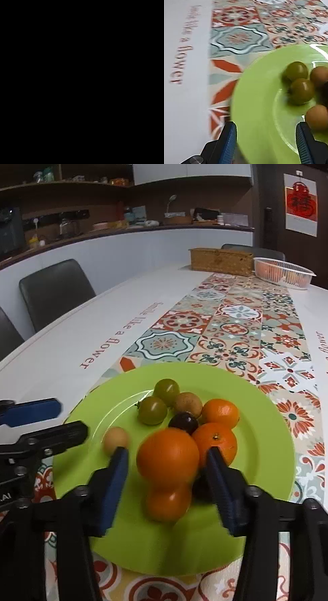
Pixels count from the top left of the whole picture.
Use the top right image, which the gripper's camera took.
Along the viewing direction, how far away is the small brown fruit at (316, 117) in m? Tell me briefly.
The camera is separated from the small brown fruit at (316, 117) by 0.158 m.

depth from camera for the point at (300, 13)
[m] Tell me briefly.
The point at (300, 13) has a depth from the camera of 0.376 m.

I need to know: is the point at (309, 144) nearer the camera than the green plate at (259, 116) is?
Yep.

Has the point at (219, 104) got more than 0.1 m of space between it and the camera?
Yep.

